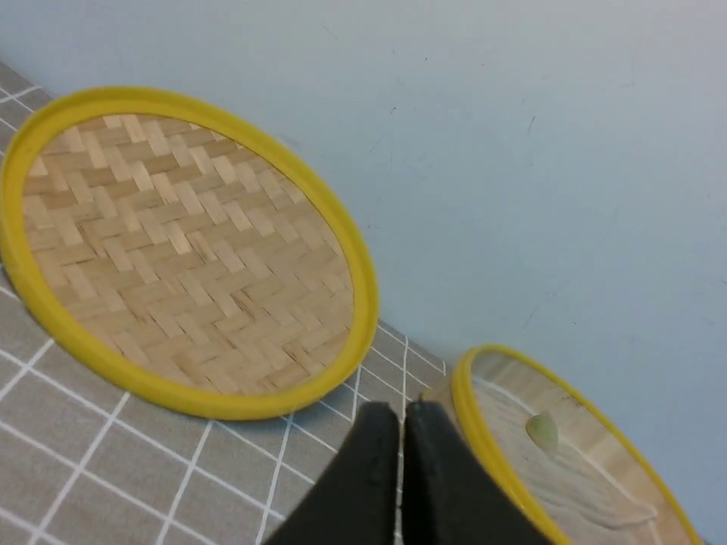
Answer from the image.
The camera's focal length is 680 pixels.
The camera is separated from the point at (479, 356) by 23.9 inches.
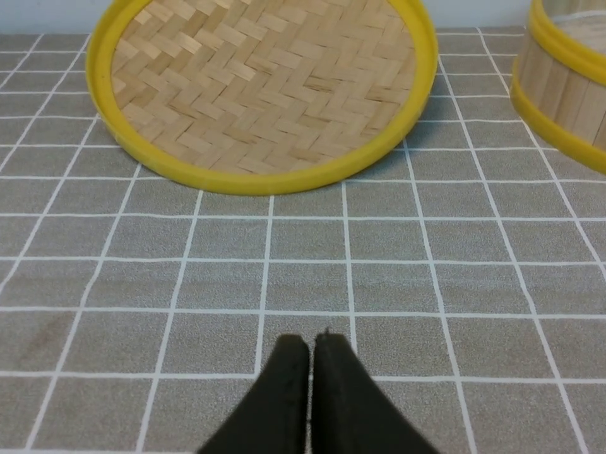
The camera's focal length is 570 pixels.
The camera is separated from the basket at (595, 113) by 14.5 inches.
